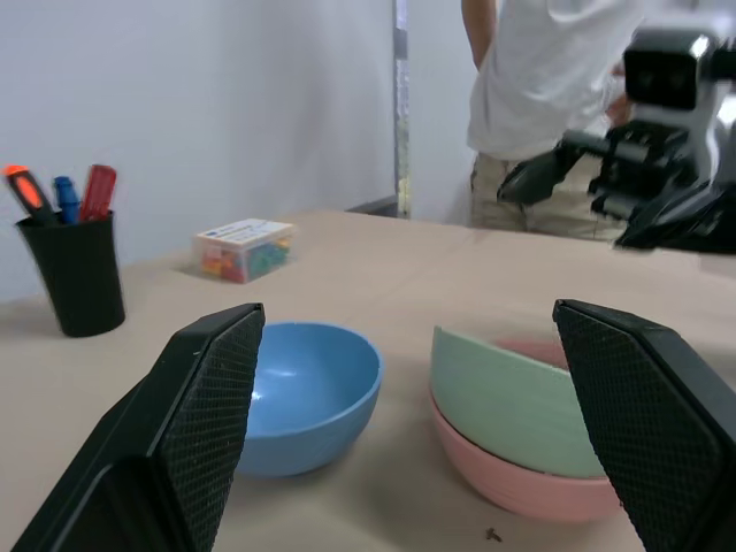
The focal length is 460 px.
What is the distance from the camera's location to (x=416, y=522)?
0.250m

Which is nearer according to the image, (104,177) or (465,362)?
(465,362)

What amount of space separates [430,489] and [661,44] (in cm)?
27.8

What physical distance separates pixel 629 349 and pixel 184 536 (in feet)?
0.244

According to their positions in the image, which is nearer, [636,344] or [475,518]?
[636,344]

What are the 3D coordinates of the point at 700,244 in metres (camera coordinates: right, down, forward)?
(0.177, -0.019, 0.239)

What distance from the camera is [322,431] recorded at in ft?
0.821

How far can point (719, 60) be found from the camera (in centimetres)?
24.0

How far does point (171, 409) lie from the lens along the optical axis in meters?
0.061

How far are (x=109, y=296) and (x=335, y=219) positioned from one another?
0.523 metres

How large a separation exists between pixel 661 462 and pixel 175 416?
0.229 feet

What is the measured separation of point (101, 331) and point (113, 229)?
0.368 ft

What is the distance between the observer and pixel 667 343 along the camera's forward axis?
72 mm

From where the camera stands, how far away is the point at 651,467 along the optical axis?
6.8cm

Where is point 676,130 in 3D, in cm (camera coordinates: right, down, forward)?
(17.1, -8.3, 24.9)

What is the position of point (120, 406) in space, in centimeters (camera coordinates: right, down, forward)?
(-3.5, 1.8, 6.3)

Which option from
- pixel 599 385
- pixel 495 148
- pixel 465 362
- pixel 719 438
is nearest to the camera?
pixel 719 438

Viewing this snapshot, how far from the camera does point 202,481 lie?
6.8 centimetres

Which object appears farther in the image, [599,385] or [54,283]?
[54,283]

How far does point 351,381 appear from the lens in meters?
0.327

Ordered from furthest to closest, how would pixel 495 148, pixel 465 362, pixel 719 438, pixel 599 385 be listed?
pixel 495 148 → pixel 465 362 → pixel 599 385 → pixel 719 438

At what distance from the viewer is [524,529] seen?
0.241 meters

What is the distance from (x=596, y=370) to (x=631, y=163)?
0.227m
